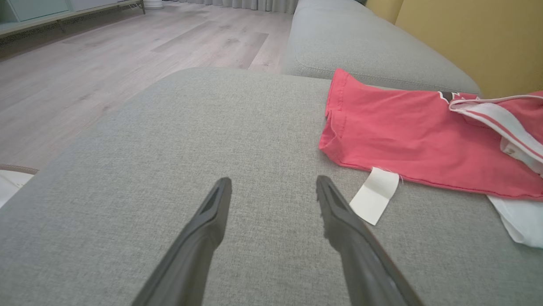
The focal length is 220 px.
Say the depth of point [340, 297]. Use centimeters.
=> Around 13.2 centimeters.
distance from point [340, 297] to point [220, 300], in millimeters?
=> Best guess: 77 millimeters.
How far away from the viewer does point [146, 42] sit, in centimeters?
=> It's roughly 167.2 centimeters from the lens.
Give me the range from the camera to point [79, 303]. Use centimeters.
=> Its depth is about 12.3 centimeters.
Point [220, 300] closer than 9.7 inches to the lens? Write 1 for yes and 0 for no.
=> 1
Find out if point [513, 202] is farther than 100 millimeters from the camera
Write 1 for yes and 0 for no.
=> 1
